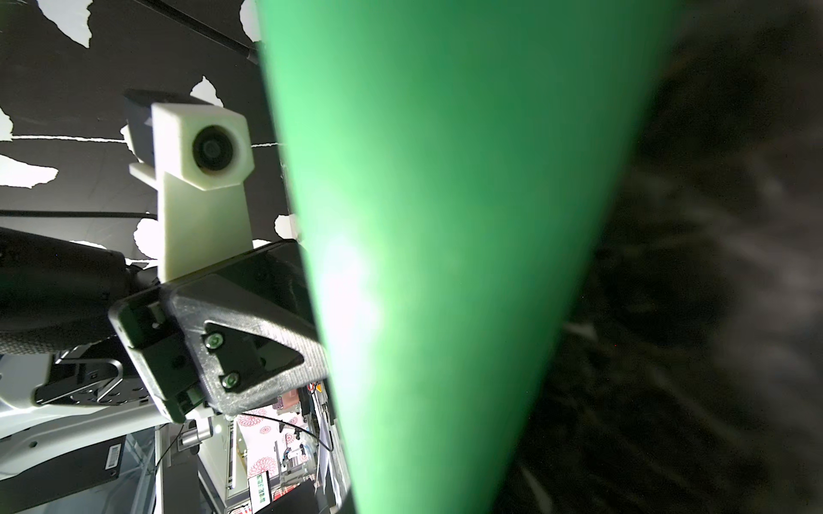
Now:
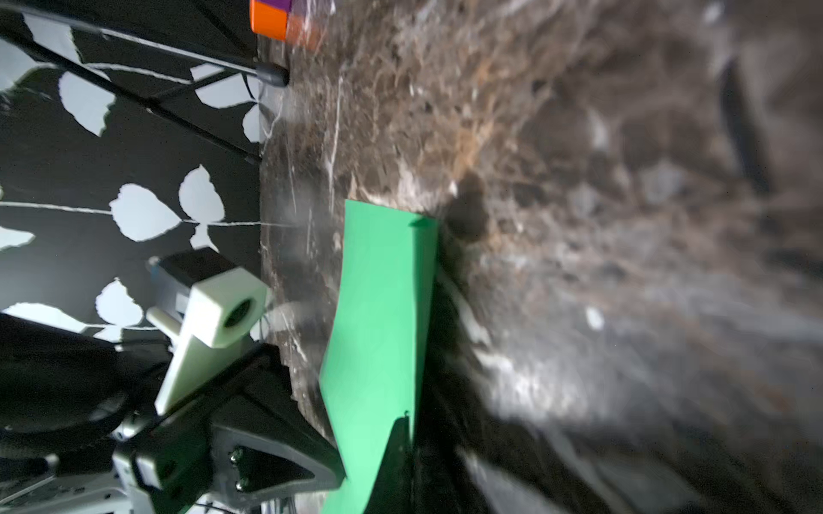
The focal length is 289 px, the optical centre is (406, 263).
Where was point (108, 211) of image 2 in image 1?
[121, 139]
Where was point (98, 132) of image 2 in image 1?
[86, 43]
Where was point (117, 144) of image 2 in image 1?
[109, 57]
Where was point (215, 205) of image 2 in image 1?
hidden
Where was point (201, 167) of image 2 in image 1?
[204, 80]
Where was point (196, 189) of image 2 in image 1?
hidden
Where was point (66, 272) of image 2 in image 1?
[98, 207]
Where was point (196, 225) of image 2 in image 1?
hidden
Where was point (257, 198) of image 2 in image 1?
[271, 113]
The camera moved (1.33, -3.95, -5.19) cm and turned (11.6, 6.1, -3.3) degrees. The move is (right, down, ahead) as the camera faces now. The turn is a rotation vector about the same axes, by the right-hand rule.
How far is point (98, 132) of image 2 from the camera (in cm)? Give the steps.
Match in image 1: (86, 43)
Lens distortion: small, but non-square pixels can throw off triangulation
Depth by eye ≈ 47.3 cm
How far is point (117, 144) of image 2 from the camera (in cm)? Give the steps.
Match in image 1: (109, 57)
Lens distortion: small, but non-square pixels can throw off triangulation
Depth by eye ≈ 48.8 cm
